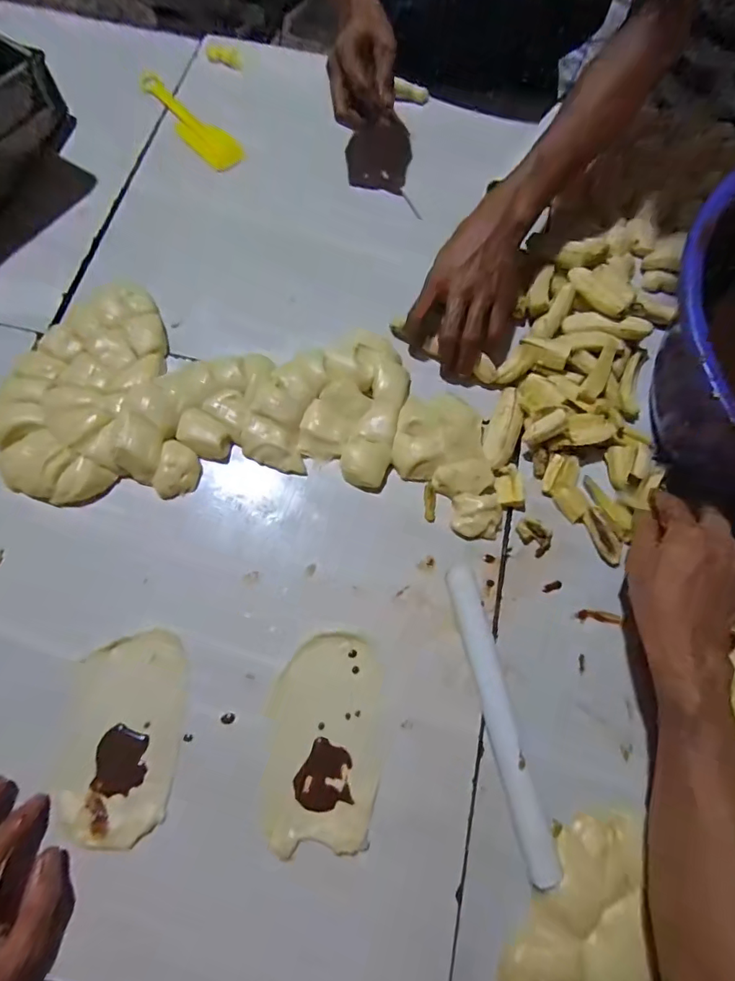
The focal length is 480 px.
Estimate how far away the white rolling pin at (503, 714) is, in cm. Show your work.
Edges: (455, 566), (549, 890)
Actual size ≈ 26.9 cm
Size in pixels = √((549 - 455)² + (890 - 566)²) = 337 px
Distance = focal length · actual size / size in pixels = 480 · 26.9 / 337 = 38.3 cm
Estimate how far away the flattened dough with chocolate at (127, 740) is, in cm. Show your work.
Edges: (145, 631), (97, 850)
Actual size ≈ 17.6 cm
Size in pixels = √((145 - 97)² + (850 - 631)²) = 224 px
Distance = focal length · actual size / size in pixels = 480 · 17.6 / 224 = 37.7 cm
